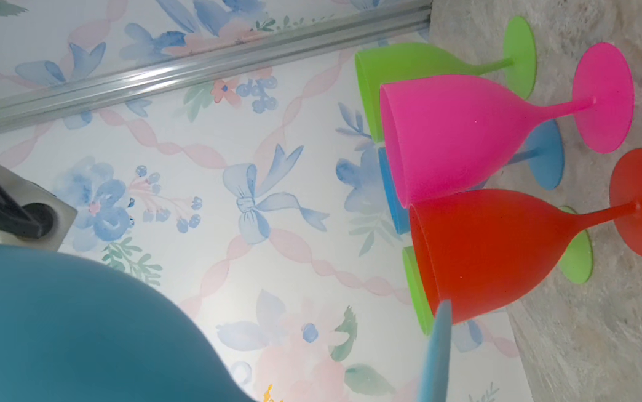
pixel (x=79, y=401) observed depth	0.107 m
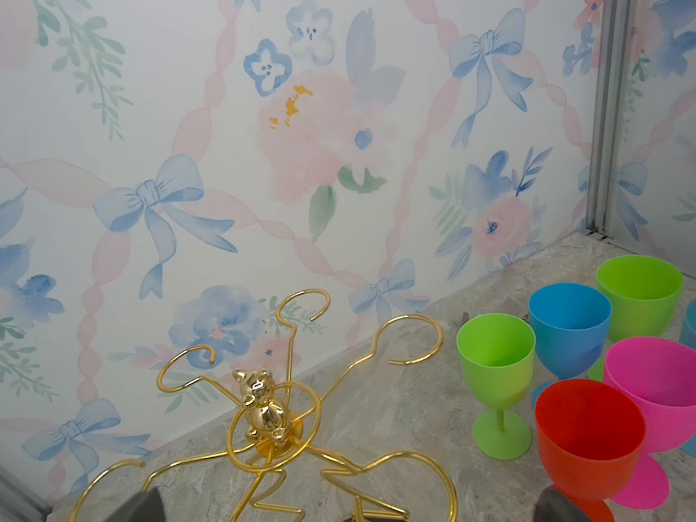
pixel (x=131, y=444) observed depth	0.656 m
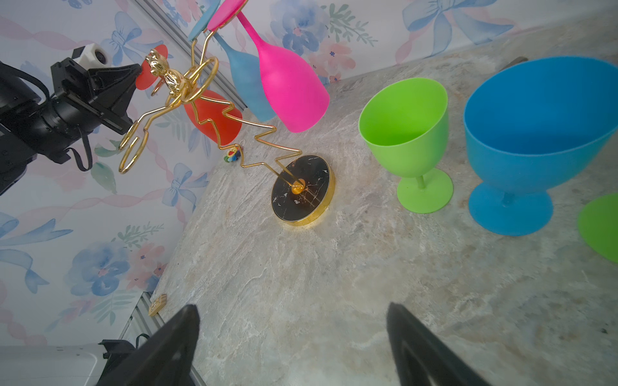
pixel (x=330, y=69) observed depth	0.591 m
